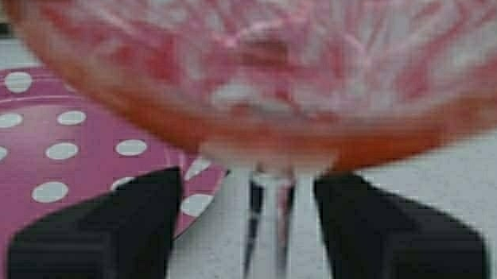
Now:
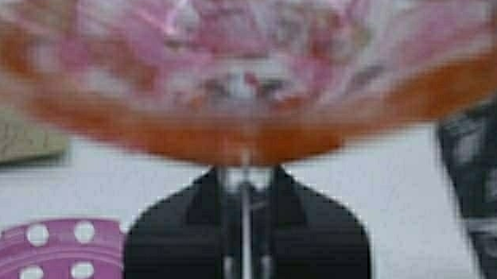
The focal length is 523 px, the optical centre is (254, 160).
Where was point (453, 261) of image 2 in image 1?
out of view
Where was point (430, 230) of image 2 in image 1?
out of view
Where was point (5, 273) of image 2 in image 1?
out of view
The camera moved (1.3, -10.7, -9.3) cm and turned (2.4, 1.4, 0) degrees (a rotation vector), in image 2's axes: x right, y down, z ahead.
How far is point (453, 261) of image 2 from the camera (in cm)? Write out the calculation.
Match in image 1: out of view, so can't triangulate
Depth by eye ≈ 43.2 cm
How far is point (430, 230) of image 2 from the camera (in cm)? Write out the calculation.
Match in image 1: out of view, so can't triangulate
Depth by eye ≈ 46.7 cm
